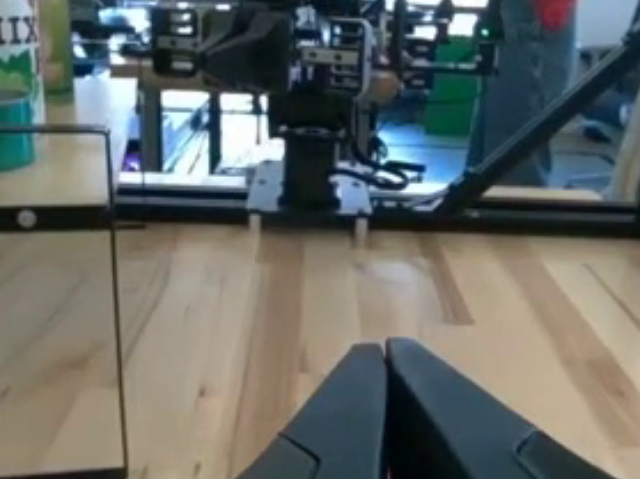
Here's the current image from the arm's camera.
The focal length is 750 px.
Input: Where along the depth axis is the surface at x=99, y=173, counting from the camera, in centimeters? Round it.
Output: 38 centimeters
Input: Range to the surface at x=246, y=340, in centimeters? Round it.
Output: 52 centimeters
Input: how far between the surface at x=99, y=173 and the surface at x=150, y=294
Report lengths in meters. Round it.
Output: 0.23 meters
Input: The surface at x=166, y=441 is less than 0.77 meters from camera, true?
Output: yes
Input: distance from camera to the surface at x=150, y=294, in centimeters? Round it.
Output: 59 centimeters
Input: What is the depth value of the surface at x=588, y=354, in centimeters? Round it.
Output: 53 centimeters
